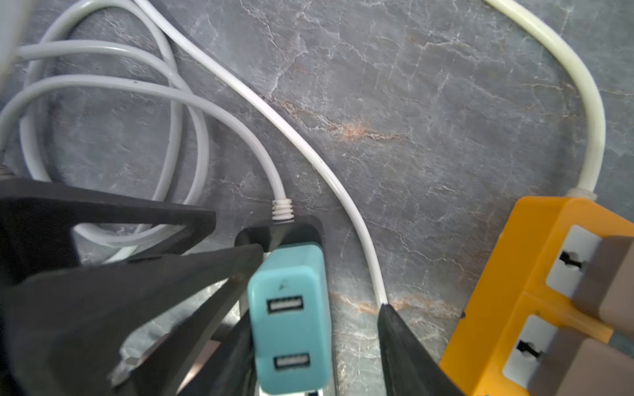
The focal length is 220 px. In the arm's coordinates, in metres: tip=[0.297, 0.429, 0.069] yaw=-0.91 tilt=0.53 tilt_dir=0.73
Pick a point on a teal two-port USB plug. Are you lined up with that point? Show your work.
Teal two-port USB plug: at (291, 318)
Going straight down, the gripper lands at: (317, 318)
Gap right in the image ~ -0.008 m
Gap up in the image ~ 0.009 m
Image right, in the arm's axes = (cos(yaw), sin(yaw)) = (cos(-0.91), sin(-0.91)) = (0.614, -0.790)
Image up, in the arm's axes = (-sin(yaw), cos(yaw)) = (0.790, 0.614)
Move = gap right * image right + gap up * image up = -0.008 * (0.614, -0.790) + 0.009 * (0.790, 0.614) = (0.002, 0.012) m
New position = tip + move = (0.297, 0.429) + (0.002, 0.012) = (0.299, 0.441) m
Distance to move = sqrt(0.002**2 + 0.012**2) = 0.012 m
Lined up (within 0.02 m)? 0.012 < 0.02, so yes
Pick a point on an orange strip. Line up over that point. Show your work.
Orange strip: at (532, 291)
Going straight down, the gripper lands at: (317, 318)
Gap right in the image ~ 0.111 m
Gap up in the image ~ 0.001 m
Image right, in the arm's axes = (cos(yaw), sin(yaw)) = (cos(-0.91), sin(-0.91)) = (0.614, -0.790)
Image up, in the arm's axes = (-sin(yaw), cos(yaw)) = (0.790, 0.614)
Move = gap right * image right + gap up * image up = 0.111 * (0.614, -0.790) + 0.001 * (0.790, 0.614) = (0.069, -0.087) m
New position = tip + move = (0.297, 0.429) + (0.069, -0.087) = (0.366, 0.342) m
Distance to move = sqrt(0.069**2 + (-0.087)**2) = 0.111 m
Lined up before moving (within 0.02 m)? 0.111 >= 0.02, so no
